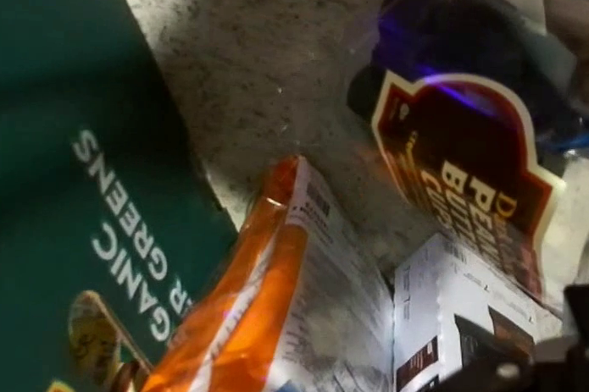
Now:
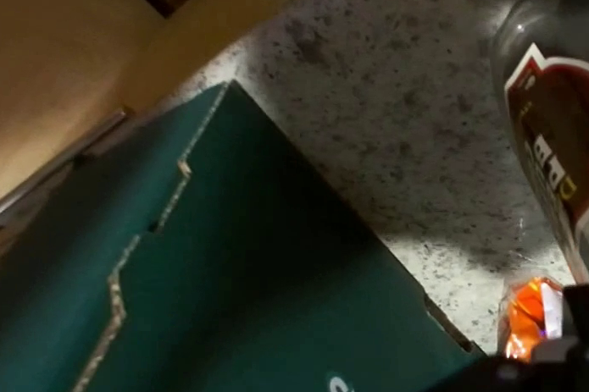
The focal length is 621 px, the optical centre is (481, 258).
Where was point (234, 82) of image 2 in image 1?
out of view
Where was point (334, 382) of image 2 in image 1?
[88, 132]
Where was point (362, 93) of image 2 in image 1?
out of view
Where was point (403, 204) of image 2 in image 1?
[193, 40]
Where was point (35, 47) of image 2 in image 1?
out of view
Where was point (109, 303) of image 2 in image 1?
out of view
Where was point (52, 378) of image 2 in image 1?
out of view
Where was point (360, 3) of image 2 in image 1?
out of view
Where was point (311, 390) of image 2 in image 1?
[65, 120]
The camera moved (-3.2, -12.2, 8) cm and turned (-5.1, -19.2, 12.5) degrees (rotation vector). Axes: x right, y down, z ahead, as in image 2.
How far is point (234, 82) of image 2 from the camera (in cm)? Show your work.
In image 1: out of view, so can't triangulate
Depth by eye ≈ 30.9 cm
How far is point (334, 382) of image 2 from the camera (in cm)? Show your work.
In image 1: (88, 132)
Lens distortion: small
With the camera's turn undone = (88, 132) rotated by (5.1, 19.2, -12.5) degrees = (311, 152)
Shift in y = 152 - 382 = -230 px
Pixels from centre = 152 - 258 = -106 px
Depth = (focal length · move down - pixels from centre · move ahead) / shift = (621 · (-12.2) - (-106) · 8) / (-230) = (-7576.2 - (-848)) / (-230) = -6728.2 / (-230) = 29.3 cm
